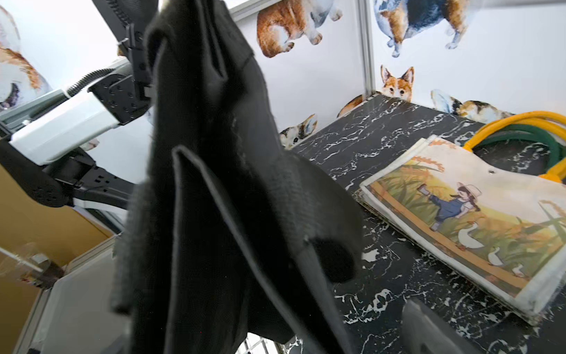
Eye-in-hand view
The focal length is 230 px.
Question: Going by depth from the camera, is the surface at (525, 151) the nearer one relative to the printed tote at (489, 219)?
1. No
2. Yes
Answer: 1

